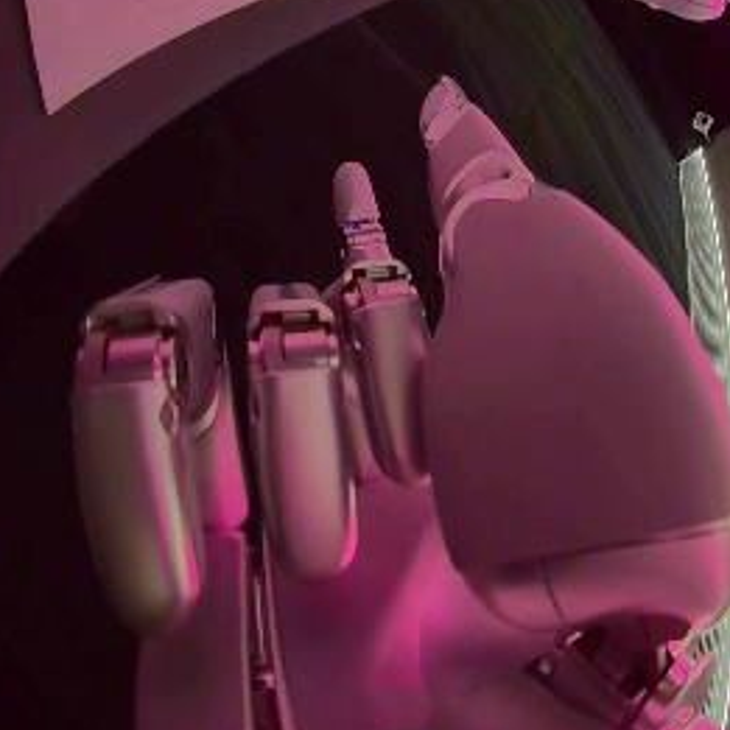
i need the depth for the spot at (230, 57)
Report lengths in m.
Roughly 0.27 m.

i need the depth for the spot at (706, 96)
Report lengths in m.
Roughly 1.61 m.

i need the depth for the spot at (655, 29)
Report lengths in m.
Roughly 1.57 m.

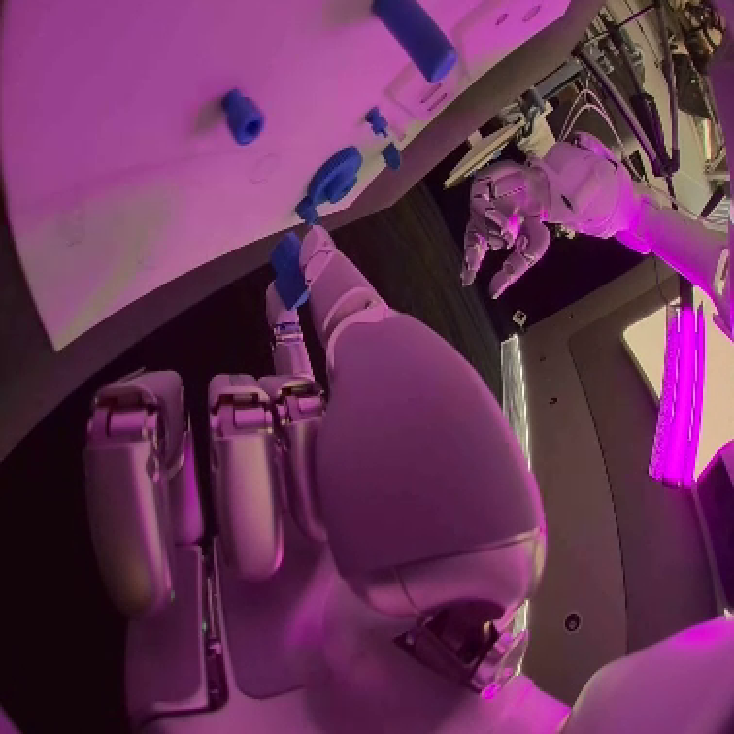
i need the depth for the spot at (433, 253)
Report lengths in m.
Roughly 1.94 m.

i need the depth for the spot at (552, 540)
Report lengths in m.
Roughly 1.13 m.

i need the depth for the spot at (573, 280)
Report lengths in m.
Roughly 2.38 m.

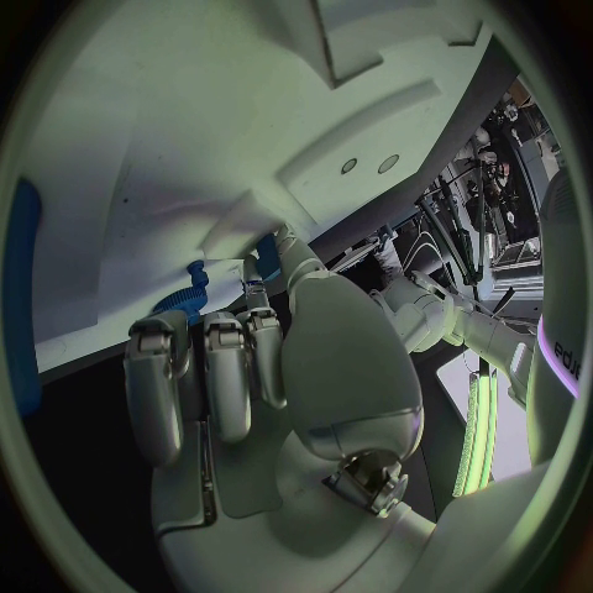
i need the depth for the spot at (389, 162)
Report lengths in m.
Roughly 0.11 m.

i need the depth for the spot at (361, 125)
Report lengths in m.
Roughly 0.07 m.

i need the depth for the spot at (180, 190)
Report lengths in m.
Roughly 0.06 m.

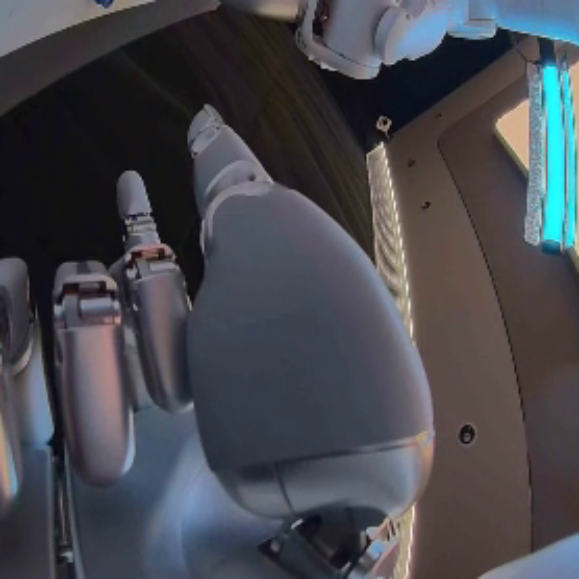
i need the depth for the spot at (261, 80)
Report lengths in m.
Roughly 1.45 m.

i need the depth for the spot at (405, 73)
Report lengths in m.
Roughly 2.50 m.

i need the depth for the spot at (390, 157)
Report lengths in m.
Roughly 2.66 m.

